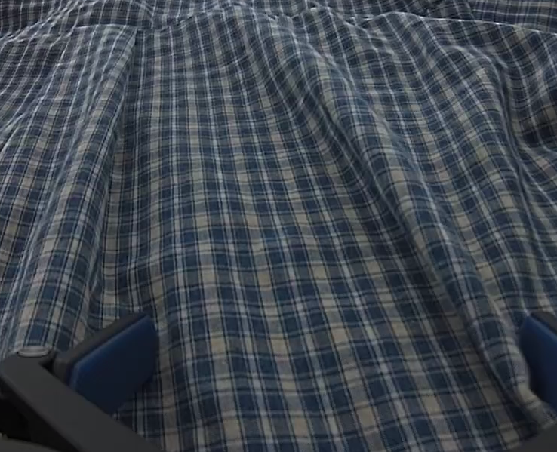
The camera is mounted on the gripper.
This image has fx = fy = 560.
Input: How far apart are the plaid shirt at pixel (255, 127) and pixel (81, 34) in real space, point to point?
Output: Approx. 13.3 cm
Input: What depth does the camera see the plaid shirt at pixel (255, 127) at?
Output: Approx. 22.8 cm
Input: Hey, which is nearer the camera, pixel (386, 32) or pixel (294, 54)?
Output: Pixel (294, 54)
Input: Is pixel (81, 34) in front of pixel (312, 266), as seen from the camera? (yes/no)
Output: No
Input: which of pixel (330, 100) and pixel (4, 341) does the camera see from farther away
Output: Pixel (330, 100)
Input: what is distance of pixel (268, 213) to the camera
Output: Approx. 18.8 cm
